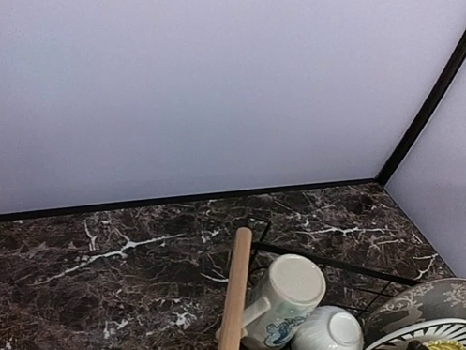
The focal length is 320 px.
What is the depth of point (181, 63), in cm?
46.3
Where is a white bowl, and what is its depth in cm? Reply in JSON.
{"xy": [332, 331], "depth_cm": 42.1}
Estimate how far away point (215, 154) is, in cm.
63.3
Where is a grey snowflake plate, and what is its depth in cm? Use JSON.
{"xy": [452, 296], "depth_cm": 42.0}
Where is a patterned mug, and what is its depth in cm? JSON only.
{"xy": [292, 287], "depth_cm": 36.3}
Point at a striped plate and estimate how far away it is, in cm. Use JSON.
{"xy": [463, 331], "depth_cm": 36.4}
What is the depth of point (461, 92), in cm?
74.9
